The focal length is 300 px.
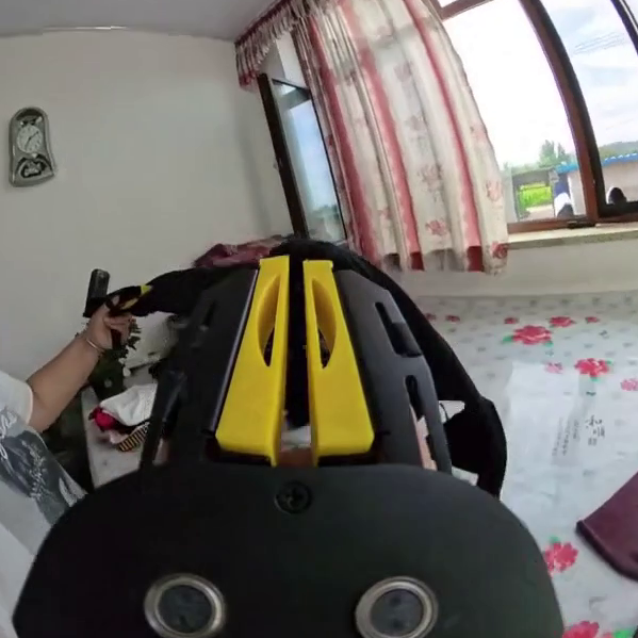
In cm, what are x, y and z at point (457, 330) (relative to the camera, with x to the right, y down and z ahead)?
(73.1, 7.9, 150.8)

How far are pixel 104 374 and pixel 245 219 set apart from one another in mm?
1604

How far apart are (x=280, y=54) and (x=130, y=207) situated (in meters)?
1.754

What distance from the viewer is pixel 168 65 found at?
1.635 meters

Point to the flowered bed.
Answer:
[601, 385]

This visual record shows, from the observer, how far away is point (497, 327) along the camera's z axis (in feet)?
4.645

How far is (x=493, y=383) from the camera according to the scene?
1027 millimetres

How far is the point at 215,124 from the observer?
201.0cm

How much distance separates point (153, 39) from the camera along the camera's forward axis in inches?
58.57

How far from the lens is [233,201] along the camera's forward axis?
7.228 feet

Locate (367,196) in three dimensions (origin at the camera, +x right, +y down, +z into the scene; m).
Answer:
(0.348, -0.818, 1.902)

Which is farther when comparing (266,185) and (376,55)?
(266,185)

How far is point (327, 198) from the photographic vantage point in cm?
221.5

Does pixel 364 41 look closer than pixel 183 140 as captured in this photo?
Yes

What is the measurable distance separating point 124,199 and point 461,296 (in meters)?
2.356

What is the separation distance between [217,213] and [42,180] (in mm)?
1327

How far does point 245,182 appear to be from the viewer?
2258 mm
